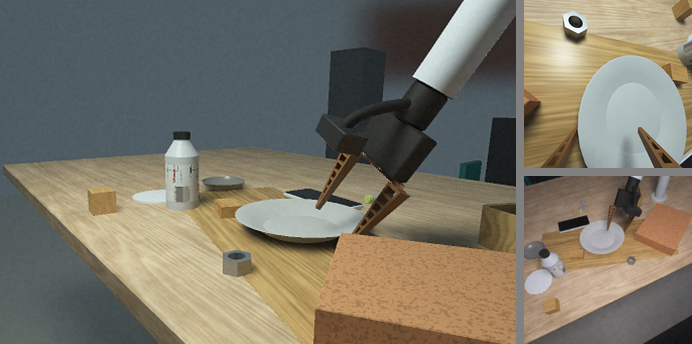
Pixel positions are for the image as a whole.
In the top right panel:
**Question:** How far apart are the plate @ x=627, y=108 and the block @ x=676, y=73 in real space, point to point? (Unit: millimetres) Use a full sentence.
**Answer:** A straight line from the plate @ x=627, y=108 to the block @ x=676, y=73 would be 139 mm long.

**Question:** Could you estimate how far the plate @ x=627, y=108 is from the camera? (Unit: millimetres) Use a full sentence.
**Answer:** The camera is separated from the plate @ x=627, y=108 by 160 mm.

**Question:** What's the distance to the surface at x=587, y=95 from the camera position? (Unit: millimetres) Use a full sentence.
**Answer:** The surface at x=587, y=95 appears at a camera distance of 119 mm.

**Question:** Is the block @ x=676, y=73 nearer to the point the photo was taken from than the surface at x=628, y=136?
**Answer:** No

